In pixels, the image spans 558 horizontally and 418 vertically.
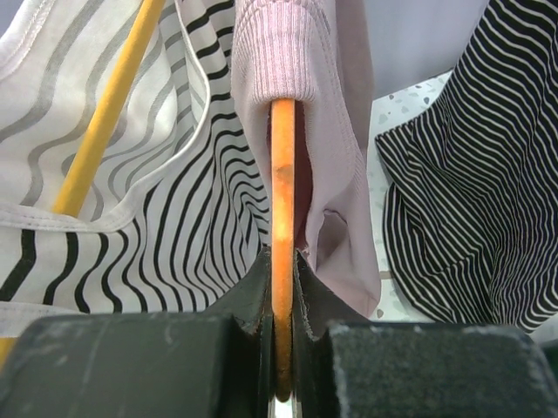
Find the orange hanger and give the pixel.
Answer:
[282,200]

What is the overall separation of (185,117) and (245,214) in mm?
134

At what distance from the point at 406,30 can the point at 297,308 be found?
568 mm

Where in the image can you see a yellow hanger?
(105, 112)

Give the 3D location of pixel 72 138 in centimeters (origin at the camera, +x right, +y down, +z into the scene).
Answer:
(-10.2, -3.6, 16.3)

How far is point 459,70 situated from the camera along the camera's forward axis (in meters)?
0.378

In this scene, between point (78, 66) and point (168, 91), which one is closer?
point (78, 66)

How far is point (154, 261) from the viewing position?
0.208 metres

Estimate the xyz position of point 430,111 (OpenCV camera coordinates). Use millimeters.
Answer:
(199, -141, 470)

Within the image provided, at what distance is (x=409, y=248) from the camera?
45.1cm

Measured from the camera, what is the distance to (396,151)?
0.505 meters

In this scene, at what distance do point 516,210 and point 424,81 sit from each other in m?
0.336

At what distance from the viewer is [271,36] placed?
0.088m

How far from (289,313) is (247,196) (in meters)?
0.234

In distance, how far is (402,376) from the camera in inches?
1.17

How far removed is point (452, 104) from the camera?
400 mm

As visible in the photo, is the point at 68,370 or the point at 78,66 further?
the point at 78,66

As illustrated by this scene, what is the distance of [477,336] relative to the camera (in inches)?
1.25

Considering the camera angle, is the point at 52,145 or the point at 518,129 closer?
the point at 52,145
